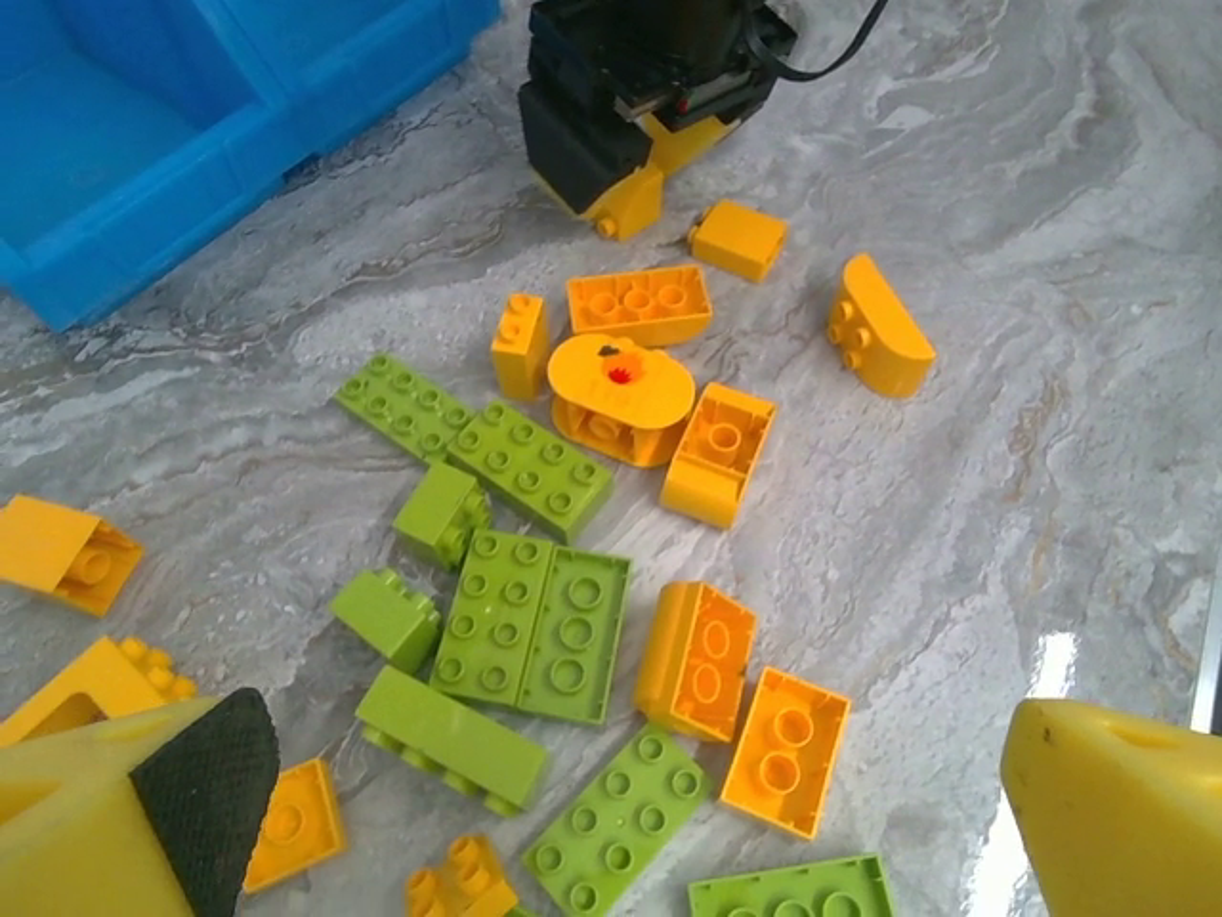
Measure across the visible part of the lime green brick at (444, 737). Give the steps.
True span: about 6.5 cm
Edges: (367, 694), (537, 789)
Span in the image = sqrt((537 - 367)^2 + (789 - 694)^2) = 195 px
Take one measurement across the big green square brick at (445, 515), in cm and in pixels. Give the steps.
True span: about 2.8 cm
Edges: (413, 493), (471, 534)
Span in the image = sqrt((471 - 413)^2 + (534 - 493)^2) = 71 px
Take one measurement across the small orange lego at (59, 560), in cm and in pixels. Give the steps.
True span: about 3.3 cm
Edges: (46, 595), (80, 510)
Span in the image = sqrt((80 - 46)^2 + (595 - 510)^2) = 92 px
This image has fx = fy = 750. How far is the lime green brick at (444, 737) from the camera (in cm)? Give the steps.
Depth = focal length * true span / span in the image = 750 * 6.5 / 195 = 25.0 cm
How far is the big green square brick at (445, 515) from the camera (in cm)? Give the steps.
Depth = focal length * true span / span in the image = 750 * 2.8 / 71 = 29.6 cm
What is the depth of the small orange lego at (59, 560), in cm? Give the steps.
Depth = focal length * true span / span in the image = 750 * 3.3 / 92 = 26.9 cm
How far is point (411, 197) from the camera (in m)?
0.41
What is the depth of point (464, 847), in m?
0.25
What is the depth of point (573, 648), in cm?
27.7
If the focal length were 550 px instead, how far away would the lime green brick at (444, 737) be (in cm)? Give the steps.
Depth = focal length * true span / span in the image = 550 * 6.5 / 195 = 18.3 cm
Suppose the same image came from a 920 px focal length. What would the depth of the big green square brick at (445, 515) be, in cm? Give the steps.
Depth = focal length * true span / span in the image = 920 * 2.8 / 71 = 36.3 cm
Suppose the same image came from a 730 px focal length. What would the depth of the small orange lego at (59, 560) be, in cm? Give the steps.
Depth = focal length * true span / span in the image = 730 * 3.3 / 92 = 26.2 cm
